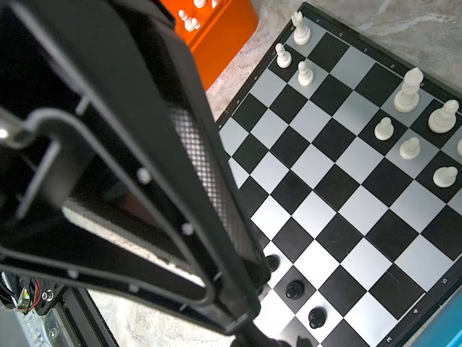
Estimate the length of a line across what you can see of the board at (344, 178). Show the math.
True span ≈ 27.7 cm
Endpoints: (243, 85), (460, 285)
Span in pixels = sqrt((460 - 243)^2 + (285 - 85)^2) = 295 px
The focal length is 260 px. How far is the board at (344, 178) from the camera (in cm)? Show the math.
Depth = focal length * true span / span in pixels = 260 * 27.7 / 295 = 24.4 cm
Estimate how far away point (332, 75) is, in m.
0.263
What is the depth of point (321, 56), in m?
0.270
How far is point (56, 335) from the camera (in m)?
0.360
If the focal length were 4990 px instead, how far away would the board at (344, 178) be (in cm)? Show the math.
Depth = focal length * true span / span in pixels = 4990 * 27.7 / 295 = 468.6 cm
